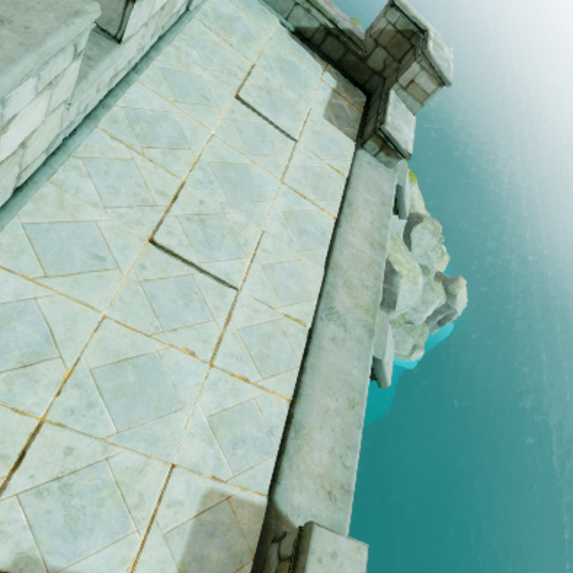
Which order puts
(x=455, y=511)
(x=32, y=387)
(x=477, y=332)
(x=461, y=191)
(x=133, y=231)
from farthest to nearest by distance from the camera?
(x=461, y=191) > (x=477, y=332) > (x=455, y=511) > (x=133, y=231) > (x=32, y=387)

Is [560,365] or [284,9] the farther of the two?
[560,365]

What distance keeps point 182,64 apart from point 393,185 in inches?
127

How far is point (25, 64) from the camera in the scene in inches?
114

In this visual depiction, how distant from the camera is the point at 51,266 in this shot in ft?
12.7

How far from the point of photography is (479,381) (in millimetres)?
48675

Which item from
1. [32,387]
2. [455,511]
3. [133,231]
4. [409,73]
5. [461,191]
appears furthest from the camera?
[461,191]

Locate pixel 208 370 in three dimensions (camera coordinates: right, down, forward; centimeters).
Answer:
(-64, 73, 411)

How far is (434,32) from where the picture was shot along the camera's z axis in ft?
23.3

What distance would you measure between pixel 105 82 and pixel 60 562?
12.7 ft

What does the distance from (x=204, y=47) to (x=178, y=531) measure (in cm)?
548

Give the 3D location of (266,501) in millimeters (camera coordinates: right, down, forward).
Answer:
(-139, 1757, 3781)

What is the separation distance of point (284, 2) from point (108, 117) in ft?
13.2

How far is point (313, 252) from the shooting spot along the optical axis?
5492 millimetres

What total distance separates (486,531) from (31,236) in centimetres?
5371

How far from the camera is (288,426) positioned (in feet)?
13.7

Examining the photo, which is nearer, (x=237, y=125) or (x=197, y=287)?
(x=197, y=287)

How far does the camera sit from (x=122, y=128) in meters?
4.86

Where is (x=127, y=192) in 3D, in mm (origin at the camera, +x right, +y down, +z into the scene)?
(-1399, -838, 4555)

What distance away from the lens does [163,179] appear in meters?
4.84

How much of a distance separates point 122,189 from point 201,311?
1.32 metres

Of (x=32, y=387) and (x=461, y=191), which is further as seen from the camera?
(x=461, y=191)

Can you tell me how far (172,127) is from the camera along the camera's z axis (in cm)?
521
